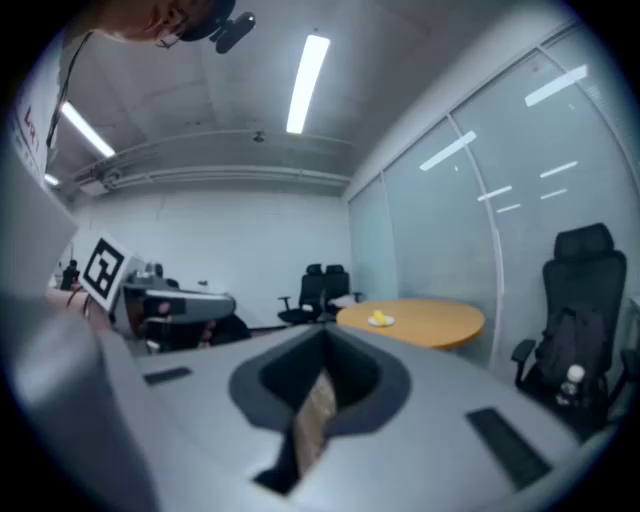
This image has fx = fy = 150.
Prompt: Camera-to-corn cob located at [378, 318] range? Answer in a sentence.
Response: Looking through the camera, the corn cob located at [378, 318] is about 0.82 m away.

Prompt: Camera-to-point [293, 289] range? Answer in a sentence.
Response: Looking through the camera, point [293, 289] is about 2.69 m away.

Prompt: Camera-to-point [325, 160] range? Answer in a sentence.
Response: Looking through the camera, point [325, 160] is about 3.03 m away.

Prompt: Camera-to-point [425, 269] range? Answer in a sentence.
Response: Looking through the camera, point [425, 269] is about 1.33 m away.

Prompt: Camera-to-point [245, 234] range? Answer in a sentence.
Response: Looking through the camera, point [245, 234] is about 2.59 m away.

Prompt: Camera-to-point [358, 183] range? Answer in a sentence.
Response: Looking through the camera, point [358, 183] is about 2.53 m away.

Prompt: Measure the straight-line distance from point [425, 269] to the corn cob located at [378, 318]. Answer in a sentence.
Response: The actual distance between point [425, 269] and the corn cob located at [378, 318] is close to 0.89 m.

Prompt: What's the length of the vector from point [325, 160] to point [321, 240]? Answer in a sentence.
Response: The Euclidean distance from point [325, 160] to point [321, 240] measures 1.80 m.

